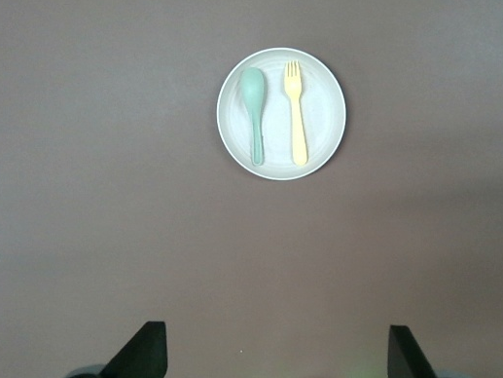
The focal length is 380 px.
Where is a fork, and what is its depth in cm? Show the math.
Pixel: (293, 87)
Endpoints: (291, 62), (299, 164)
Span in the image = sqrt((299 - 291)^2 + (164 - 62)^2) = 102 px
True span ≈ 15.9 cm
Depth = focal length * true span / span in the image = 380 * 15.9 / 102 = 59.2 cm
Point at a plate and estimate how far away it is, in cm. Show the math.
Pixel: (323, 107)
Endpoints: (281, 48), (281, 179)
Span in the image = 179 - 48 = 131 px
True span ≈ 20.2 cm
Depth = focal length * true span / span in the image = 380 * 20.2 / 131 = 58.6 cm
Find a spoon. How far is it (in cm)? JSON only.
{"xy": [252, 78], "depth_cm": 57.2}
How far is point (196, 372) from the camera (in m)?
0.724
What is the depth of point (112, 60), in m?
0.587
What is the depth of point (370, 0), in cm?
55.8
